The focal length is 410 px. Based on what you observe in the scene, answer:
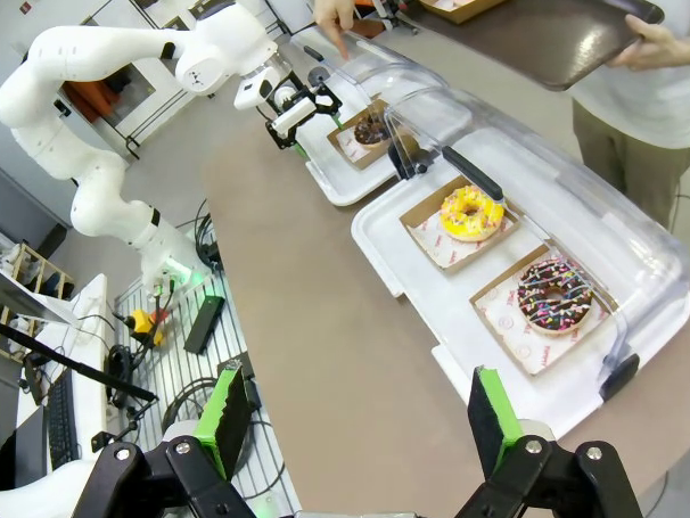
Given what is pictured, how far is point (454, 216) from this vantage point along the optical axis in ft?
1.889

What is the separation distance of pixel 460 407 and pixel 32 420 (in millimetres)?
1261

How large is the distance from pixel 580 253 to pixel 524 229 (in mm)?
90

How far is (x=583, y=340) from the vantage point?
1.360 ft

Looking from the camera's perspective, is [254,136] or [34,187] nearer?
[254,136]

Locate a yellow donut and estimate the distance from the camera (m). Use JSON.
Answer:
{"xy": [470, 213], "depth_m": 0.576}

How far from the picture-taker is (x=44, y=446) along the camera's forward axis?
0.864 metres

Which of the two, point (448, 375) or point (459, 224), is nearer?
point (448, 375)

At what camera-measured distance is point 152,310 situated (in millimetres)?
1082

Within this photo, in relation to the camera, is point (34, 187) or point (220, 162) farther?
point (34, 187)

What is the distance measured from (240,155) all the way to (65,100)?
2847 millimetres

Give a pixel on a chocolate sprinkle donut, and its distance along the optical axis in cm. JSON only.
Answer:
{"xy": [556, 294], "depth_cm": 44.0}

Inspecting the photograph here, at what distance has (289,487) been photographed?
0.641 m

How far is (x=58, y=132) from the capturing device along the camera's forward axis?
0.705m

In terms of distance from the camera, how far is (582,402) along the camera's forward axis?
379 millimetres

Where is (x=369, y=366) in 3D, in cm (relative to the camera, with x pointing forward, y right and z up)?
(55.0, 3.4, -14.6)

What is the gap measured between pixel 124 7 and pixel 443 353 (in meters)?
3.634

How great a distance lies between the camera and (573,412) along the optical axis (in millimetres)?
380

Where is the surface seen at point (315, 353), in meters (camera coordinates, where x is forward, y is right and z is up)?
(0.599, -0.043, -0.140)
